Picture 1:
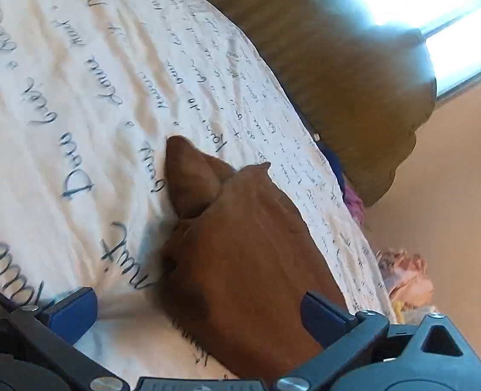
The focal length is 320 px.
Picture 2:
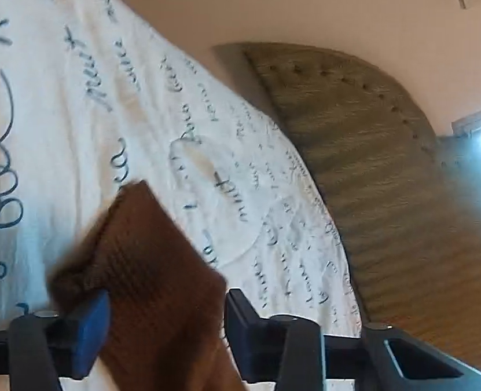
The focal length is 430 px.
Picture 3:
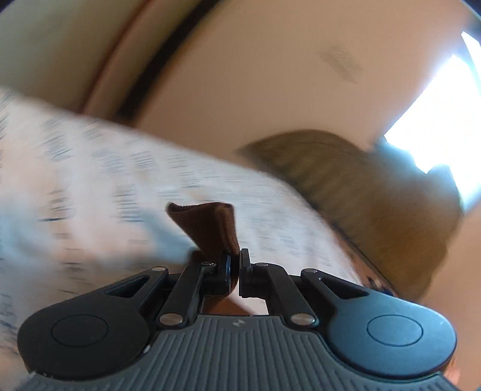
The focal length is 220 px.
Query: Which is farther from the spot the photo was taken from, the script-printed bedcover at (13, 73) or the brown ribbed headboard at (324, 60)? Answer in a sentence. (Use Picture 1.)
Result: As for the script-printed bedcover at (13, 73) and the brown ribbed headboard at (324, 60), the farther away is the brown ribbed headboard.
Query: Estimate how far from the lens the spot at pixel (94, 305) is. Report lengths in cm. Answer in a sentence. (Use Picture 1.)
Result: From the lens, the spot at pixel (94, 305) is about 11.8 cm away.
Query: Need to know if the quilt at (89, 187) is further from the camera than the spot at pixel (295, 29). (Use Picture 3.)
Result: no
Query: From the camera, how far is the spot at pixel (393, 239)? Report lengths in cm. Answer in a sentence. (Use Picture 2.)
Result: Judging by eye, the spot at pixel (393, 239) is 110.9 cm from the camera.
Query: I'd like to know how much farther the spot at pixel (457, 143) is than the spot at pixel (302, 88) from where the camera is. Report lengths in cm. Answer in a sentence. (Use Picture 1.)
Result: Relative to the spot at pixel (302, 88), the spot at pixel (457, 143) is further back by 65.1 cm.
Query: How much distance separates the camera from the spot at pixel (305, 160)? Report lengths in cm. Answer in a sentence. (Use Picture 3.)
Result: Measured from the camera, the spot at pixel (305, 160) is 84.2 cm away.
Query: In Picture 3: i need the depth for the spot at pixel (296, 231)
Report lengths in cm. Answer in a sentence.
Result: From where the picture was taken, the spot at pixel (296, 231) is about 40.6 cm away.
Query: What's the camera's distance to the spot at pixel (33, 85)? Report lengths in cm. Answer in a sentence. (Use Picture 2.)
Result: The spot at pixel (33, 85) lies at roughly 13.3 cm from the camera.
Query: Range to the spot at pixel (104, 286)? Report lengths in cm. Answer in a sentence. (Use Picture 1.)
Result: The spot at pixel (104, 286) appears at a camera distance of 13.5 cm.
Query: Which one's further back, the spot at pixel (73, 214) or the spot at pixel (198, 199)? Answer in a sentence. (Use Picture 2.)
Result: Between the spot at pixel (73, 214) and the spot at pixel (198, 199), the object deeper in the scene is the spot at pixel (198, 199).
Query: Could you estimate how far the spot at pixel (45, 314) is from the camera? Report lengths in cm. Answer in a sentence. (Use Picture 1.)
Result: The range from the camera to the spot at pixel (45, 314) is 8.4 cm.
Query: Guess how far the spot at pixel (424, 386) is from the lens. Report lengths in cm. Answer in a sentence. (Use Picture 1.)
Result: The spot at pixel (424, 386) has a depth from the camera of 5.2 cm.
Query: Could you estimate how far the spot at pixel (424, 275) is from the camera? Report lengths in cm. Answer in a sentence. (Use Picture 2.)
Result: The spot at pixel (424, 275) sits 120.7 cm from the camera.
